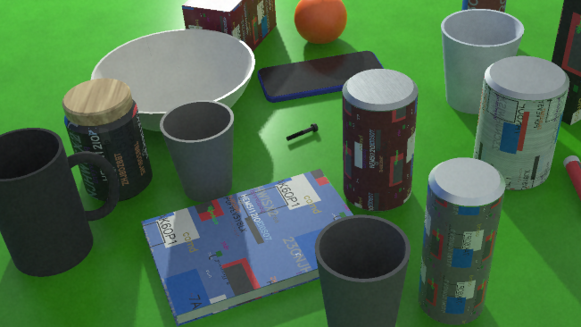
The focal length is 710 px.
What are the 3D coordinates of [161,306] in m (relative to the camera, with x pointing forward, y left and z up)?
(0.596, 0.110, -0.121)

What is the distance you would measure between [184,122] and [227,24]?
20.8 cm

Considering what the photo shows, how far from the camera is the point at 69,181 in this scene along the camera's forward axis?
23.86 inches

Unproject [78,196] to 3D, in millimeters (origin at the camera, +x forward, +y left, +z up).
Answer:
(627, 189, -29)

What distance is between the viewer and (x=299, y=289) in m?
0.60

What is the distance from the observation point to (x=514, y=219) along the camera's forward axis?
2.151ft

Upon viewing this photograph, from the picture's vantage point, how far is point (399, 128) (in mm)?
613

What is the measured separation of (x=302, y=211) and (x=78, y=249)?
206 millimetres

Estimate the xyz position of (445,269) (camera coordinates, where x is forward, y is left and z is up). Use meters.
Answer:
(0.523, -0.115, -0.078)

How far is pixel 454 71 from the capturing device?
0.77 meters

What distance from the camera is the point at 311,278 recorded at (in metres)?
0.61

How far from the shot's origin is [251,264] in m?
0.61

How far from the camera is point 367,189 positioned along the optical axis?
0.66 m

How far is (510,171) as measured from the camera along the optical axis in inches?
26.36
